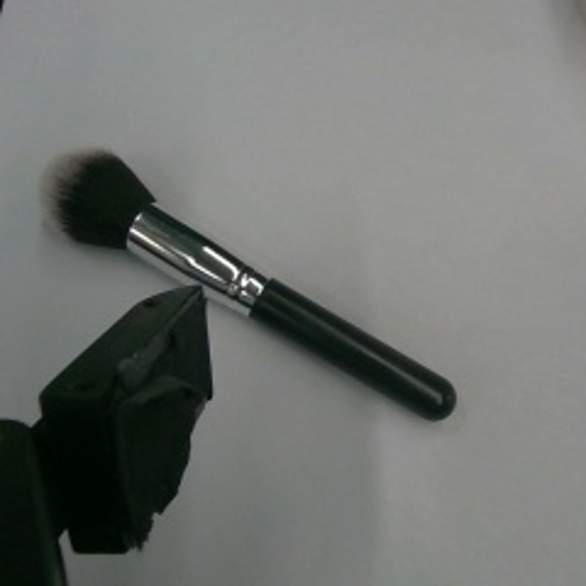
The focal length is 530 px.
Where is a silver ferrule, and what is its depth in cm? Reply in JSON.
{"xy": [169, 245], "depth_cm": 18.7}
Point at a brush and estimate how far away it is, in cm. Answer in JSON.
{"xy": [101, 203], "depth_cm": 18.5}
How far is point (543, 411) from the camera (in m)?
0.20
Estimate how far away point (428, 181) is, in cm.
23.0
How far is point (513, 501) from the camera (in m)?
0.19
